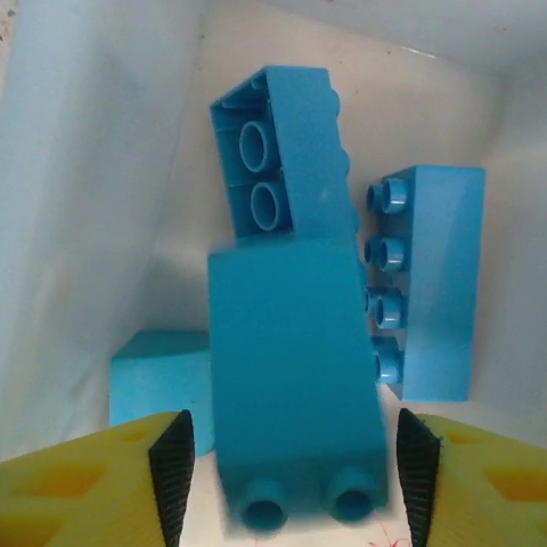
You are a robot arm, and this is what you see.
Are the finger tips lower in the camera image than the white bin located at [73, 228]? yes
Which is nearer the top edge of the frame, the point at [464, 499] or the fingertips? the fingertips
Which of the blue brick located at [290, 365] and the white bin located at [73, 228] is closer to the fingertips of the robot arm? blue brick
